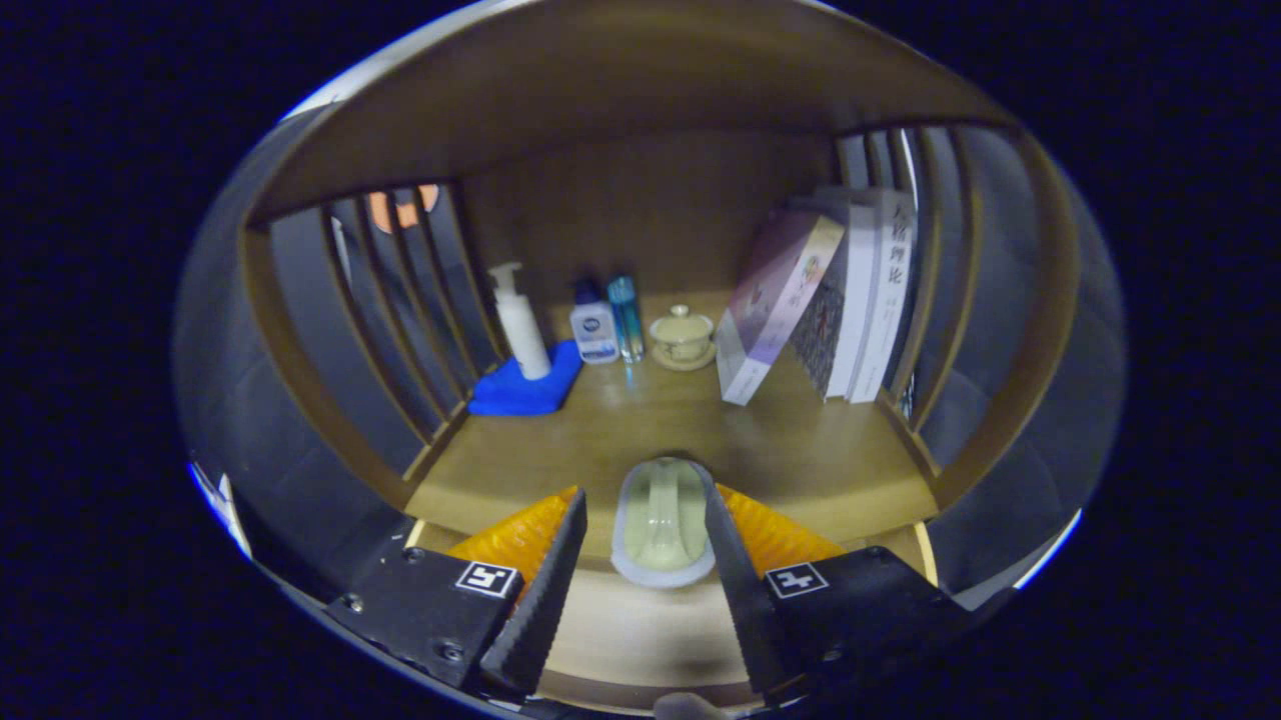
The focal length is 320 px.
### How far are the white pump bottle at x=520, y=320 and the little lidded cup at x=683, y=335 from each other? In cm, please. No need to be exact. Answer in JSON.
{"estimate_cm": 21}

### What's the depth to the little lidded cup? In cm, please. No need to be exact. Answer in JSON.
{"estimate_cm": 39}

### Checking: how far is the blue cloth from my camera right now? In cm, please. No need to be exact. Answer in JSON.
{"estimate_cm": 39}

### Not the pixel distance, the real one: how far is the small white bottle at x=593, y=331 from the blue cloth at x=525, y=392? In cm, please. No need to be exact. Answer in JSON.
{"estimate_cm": 13}

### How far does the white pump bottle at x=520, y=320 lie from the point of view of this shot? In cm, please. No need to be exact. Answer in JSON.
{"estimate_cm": 39}

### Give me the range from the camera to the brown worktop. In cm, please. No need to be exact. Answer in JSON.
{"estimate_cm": 35}

